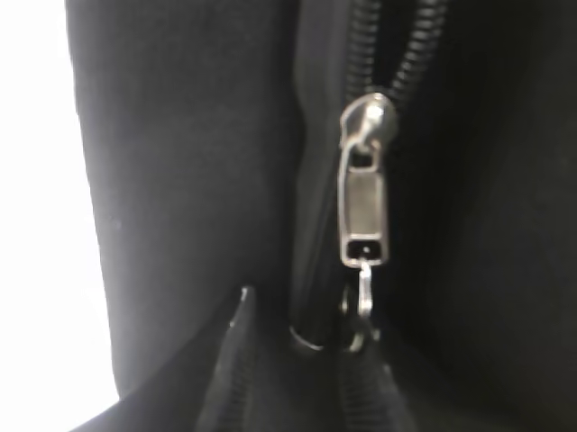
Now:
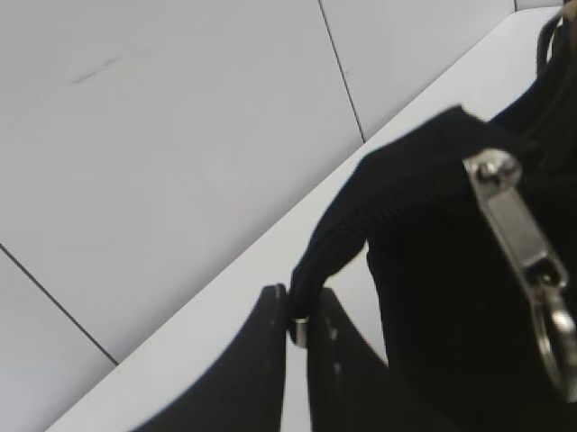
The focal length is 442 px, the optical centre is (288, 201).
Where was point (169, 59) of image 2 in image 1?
out of view
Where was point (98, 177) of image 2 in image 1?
out of view
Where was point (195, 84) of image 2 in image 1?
out of view
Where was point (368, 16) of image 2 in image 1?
out of view
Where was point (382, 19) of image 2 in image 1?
out of view
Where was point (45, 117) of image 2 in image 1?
out of view
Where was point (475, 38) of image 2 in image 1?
out of view
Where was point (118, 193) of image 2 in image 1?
out of view
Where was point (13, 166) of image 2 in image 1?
out of view
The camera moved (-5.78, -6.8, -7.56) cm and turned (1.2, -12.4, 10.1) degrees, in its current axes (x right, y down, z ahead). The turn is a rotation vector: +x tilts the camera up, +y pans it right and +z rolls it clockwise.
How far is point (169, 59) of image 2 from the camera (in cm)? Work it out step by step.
Match in image 1: out of view, so can't triangulate
Depth ≈ 41.9 cm
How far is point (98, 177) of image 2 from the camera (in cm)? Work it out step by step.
Match in image 1: out of view, so can't triangulate
Depth ≈ 40.2 cm
